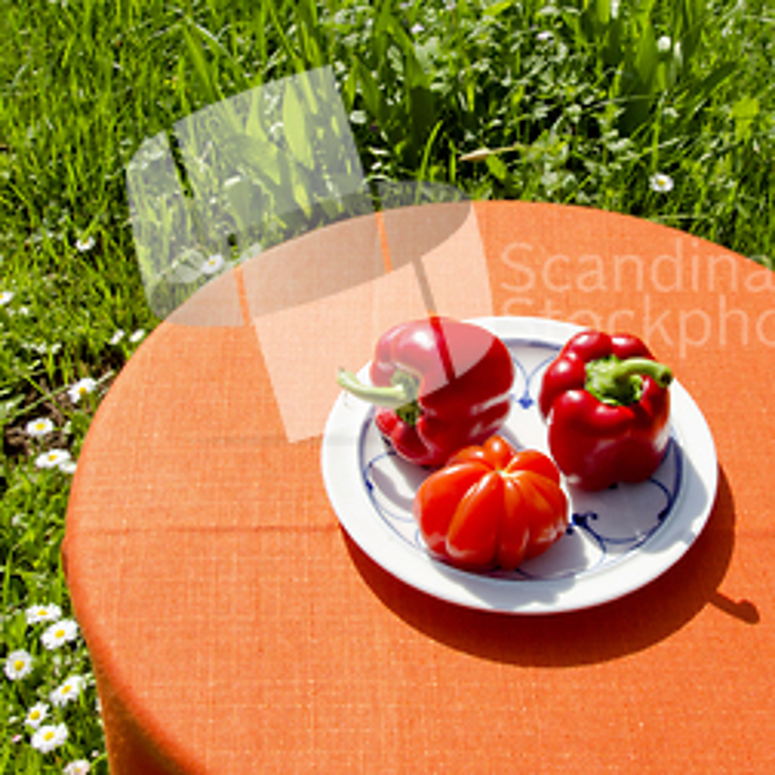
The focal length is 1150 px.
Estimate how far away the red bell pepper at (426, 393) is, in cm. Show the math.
Edge pixels: (381, 434), (499, 337)
Actual span ≈ 18.1 cm
Span in pixels = √((499 − 381)² + (434 − 337)²) = 153 px
Distance from the camera = focal length × actual span ÷ span in pixels = 1150 × 18.1 ÷ 153 = 136.0 cm
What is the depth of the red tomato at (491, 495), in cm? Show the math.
Edge pixels: (414, 503), (567, 503)
Actual span ≈ 16.4 cm
Span in pixels = 567 − 414 = 153 px
Distance from the camera = focal length × actual span ÷ span in pixels = 1150 × 16.4 ÷ 153 = 123.3 cm
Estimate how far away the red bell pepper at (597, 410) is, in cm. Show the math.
Edge pixels: (601, 331), (601, 490)
Actual span ≈ 18.3 cm
Span in pixels = 490 − 331 = 159 px
Distance from the camera = focal length × actual span ÷ span in pixels = 1150 × 18.3 ÷ 159 = 132.4 cm
